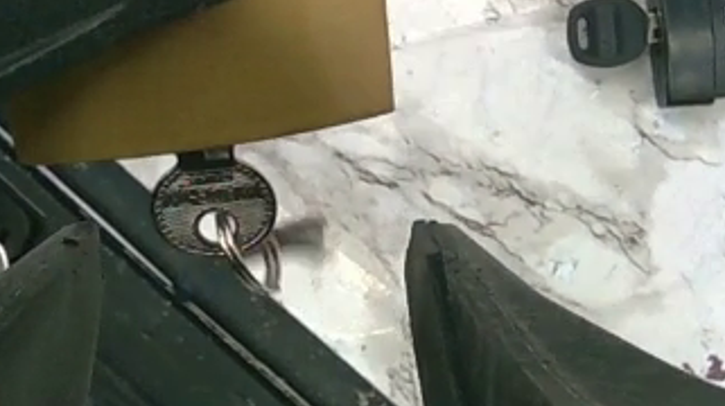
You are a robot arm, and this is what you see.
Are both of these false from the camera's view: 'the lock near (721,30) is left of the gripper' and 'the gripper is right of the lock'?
yes
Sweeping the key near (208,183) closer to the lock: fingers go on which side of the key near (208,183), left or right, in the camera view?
left
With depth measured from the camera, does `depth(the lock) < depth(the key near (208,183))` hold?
no
